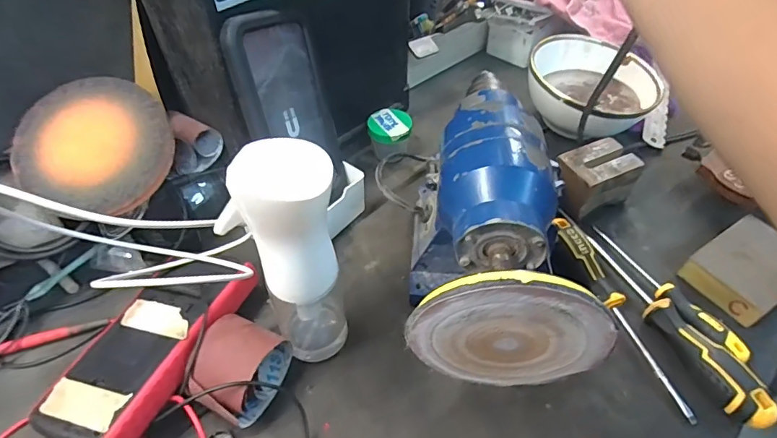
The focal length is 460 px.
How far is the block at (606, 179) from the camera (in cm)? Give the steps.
Edges: (561, 201), (644, 163)
Actual size ≈ 9.5 cm
Size in the image = √((644 − 561)² + (201 − 163)²) = 91 px
Depth = focal length × actual size ÷ size in the image = 460 × 9.5 ÷ 91 = 48.0 cm
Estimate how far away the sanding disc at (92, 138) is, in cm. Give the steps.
Edges: (10, 148), (175, 148)
Actual size ≈ 13.6 cm
Size in the image = 175 − 10 = 165 px
Depth = focal length × actual size ÷ size in the image = 460 × 13.6 ÷ 165 = 37.9 cm
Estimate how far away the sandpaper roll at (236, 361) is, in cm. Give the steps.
Edges: (260, 325), (216, 413)
Actual size ≈ 7.4 cm
Size in the image = √((260 − 216)² + (413 − 325)²) = 98 px
Depth = focal length × actual size ÷ size in the image = 460 × 7.4 ÷ 98 = 34.7 cm
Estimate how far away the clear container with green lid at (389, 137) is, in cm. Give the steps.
Edges: (381, 109), (381, 160)
Actual size ≈ 6.0 cm
Size in the image = 160 − 109 = 51 px
Depth = focal length × actual size ÷ size in the image = 460 × 6.0 ÷ 51 = 54.1 cm
